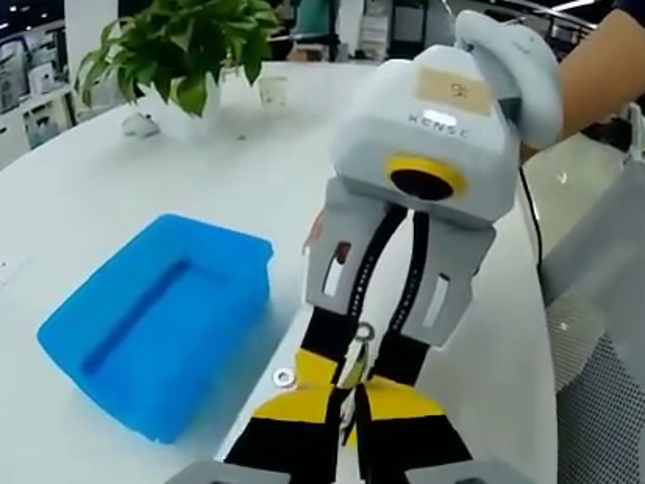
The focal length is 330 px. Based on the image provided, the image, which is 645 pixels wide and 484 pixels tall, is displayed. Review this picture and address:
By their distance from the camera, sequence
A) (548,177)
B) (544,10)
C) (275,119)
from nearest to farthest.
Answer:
1. (275,119)
2. (548,177)
3. (544,10)

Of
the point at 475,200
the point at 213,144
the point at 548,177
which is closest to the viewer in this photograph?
the point at 475,200

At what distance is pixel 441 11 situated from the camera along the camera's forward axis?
477.2cm

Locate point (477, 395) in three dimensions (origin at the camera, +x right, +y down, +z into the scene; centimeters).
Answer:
(10.7, 11.0, 19.6)

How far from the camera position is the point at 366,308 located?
0.880 feet

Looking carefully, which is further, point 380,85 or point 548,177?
point 548,177

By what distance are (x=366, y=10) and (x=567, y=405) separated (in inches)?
267.65

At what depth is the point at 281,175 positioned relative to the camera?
0.462m

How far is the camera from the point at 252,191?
16.76 inches

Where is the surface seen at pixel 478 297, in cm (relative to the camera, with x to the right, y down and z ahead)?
(14.1, 5.1, 27.3)

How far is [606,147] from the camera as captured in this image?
11.257ft

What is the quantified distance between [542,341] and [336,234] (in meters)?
0.211

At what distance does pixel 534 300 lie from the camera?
0.868 feet

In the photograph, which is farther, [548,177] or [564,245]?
[548,177]

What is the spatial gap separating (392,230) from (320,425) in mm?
110

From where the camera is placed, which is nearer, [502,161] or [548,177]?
[502,161]

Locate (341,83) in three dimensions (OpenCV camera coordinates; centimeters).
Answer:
(5.9, -54.9, 104.8)

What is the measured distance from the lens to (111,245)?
329 mm

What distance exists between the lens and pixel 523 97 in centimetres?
9.1

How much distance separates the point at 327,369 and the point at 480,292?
0.633 feet

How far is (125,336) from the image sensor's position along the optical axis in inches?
9.07

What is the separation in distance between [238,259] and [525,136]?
0.753 feet

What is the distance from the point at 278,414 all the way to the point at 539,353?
0.235m
